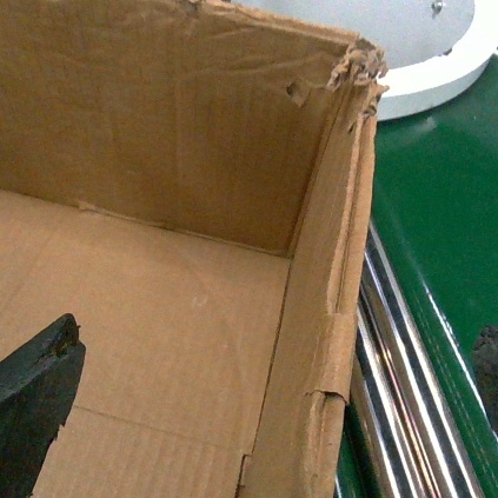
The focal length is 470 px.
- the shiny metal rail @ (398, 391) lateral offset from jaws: Right: 10.1 cm
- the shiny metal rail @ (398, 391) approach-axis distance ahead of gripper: 14.7 cm
